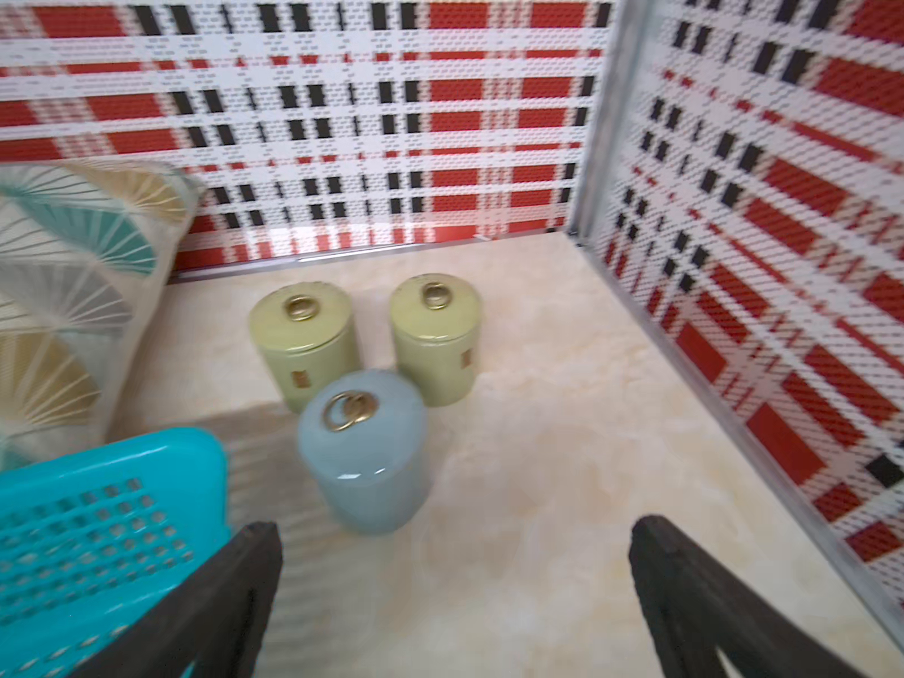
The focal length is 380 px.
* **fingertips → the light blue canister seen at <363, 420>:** 15 cm
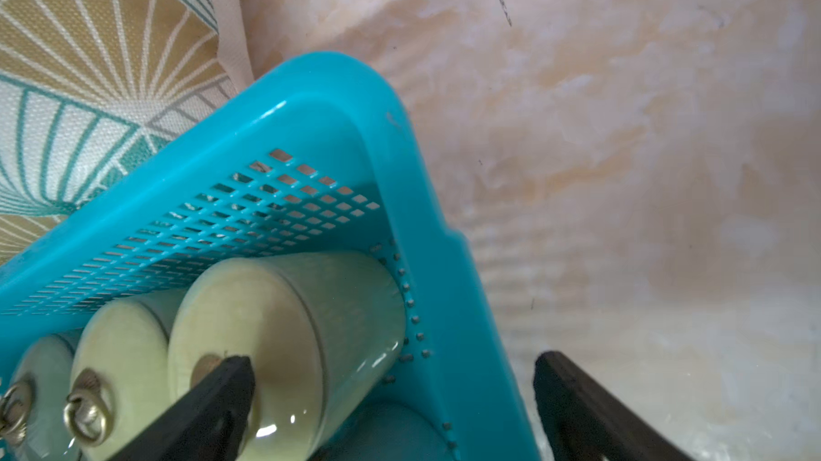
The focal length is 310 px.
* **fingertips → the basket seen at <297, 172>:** 8 cm
